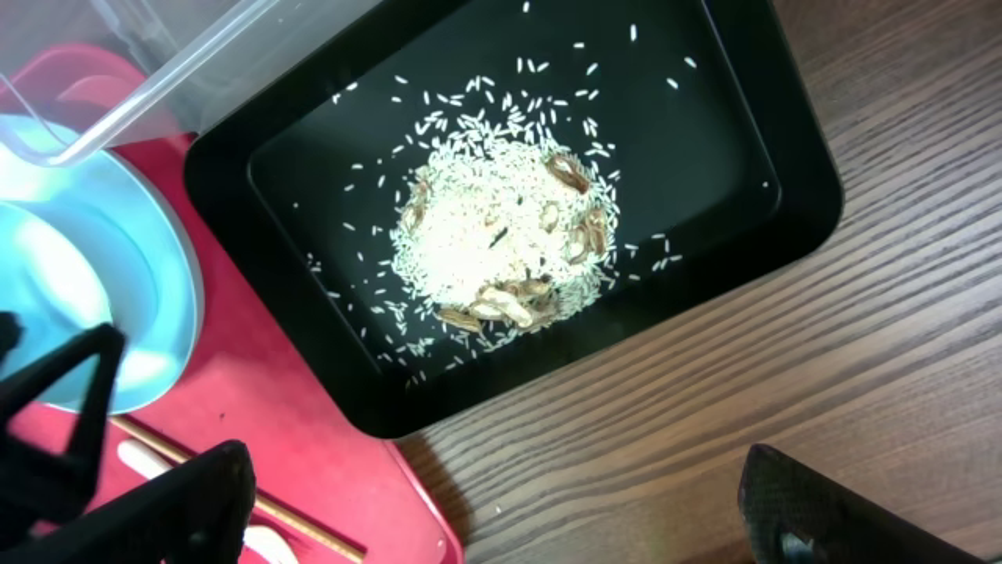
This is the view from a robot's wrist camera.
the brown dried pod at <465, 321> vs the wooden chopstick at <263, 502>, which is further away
The wooden chopstick
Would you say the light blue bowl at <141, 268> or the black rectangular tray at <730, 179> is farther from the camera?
The light blue bowl
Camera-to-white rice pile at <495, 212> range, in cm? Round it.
27 cm
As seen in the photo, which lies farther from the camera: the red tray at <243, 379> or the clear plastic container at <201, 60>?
The red tray
